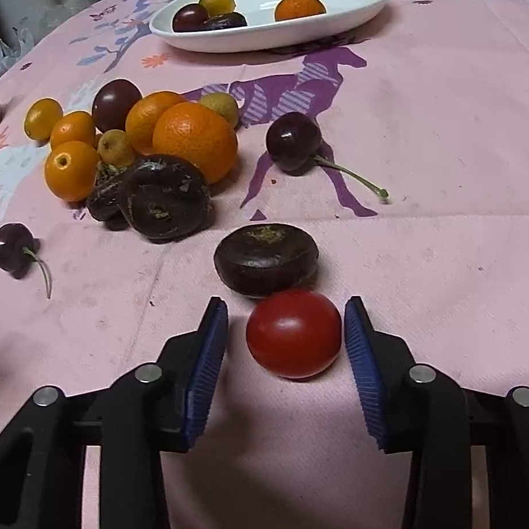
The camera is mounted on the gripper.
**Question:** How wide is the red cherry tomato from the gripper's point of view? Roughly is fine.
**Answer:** About 3 cm.

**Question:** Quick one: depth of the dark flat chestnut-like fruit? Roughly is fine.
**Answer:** About 12 cm.

